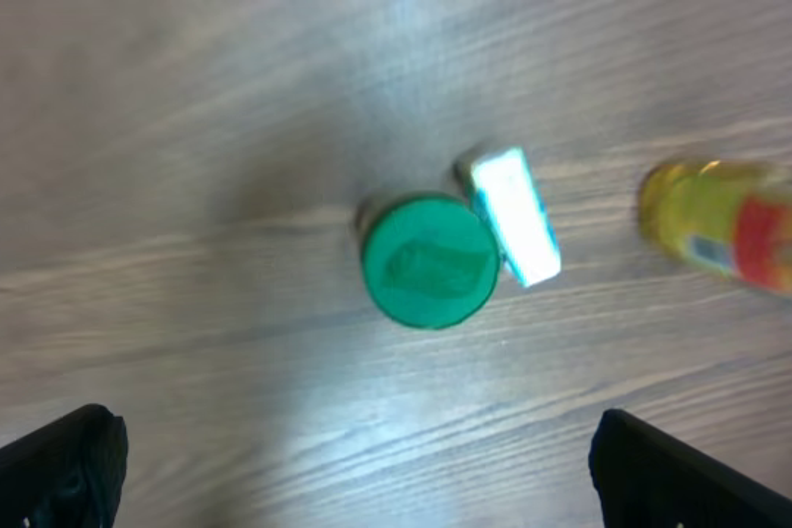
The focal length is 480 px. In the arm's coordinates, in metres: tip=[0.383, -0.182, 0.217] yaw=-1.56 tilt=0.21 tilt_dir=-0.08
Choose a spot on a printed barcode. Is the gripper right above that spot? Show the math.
Printed barcode: at (712, 251)
Where the gripper would land: (338, 236)
Error right in the image ≈ 0.193 m
Error up in the image ≈ 0.005 m (measured parallel to the ground, though from here the point appears below the landing spot)
Image right, in the arm's axes = (cos(yaw), sin(yaw)) = (cos(-1.56), sin(-1.56)) = (0.011, -1.000)
Image up, in the arm's axes = (-sin(yaw), cos(yaw)) = (1.000, 0.011)
Move = error right × image right + error up × image up = 0.193 × (0.011, -1.000) + 0.005 × (1.000, 0.011) = (0.007, -0.193) m
Goal = tip + move = (0.383, -0.182) + (0.007, -0.193) = (0.390, -0.375) m
Distance to move = √(0.007² + (-0.193)²) = 0.193 m
Lined up (within 0.02 m)? 0.193 ≥ 0.02, so no
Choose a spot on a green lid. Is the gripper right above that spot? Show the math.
Green lid: at (430, 257)
Where the gripper would land: (338, 236)
Error right in the image ≈ 0.042 m
Error up in the image ≈ 0.007 m (measured parallel to the ground, though from here the point appears below the landing spot)
Image right, in the arm's axes = (cos(yaw), sin(yaw)) = (cos(-1.56), sin(-1.56)) = (0.011, -1.000)
Image up, in the arm's axes = (-sin(yaw), cos(yaw)) = (1.000, 0.011)
Move = error right × image right + error up × image up = 0.042 × (0.011, -1.000) + 0.007 × (1.000, 0.011) = (0.007, -0.042) m
Goal = tip + move = (0.383, -0.182) + (0.007, -0.042) = (0.390, -0.224) m
Distance to move = √(0.007² + (-0.042)²) = 0.043 m
Lined up (within 0.02 m)? 0.043 ≥ 0.02, so no
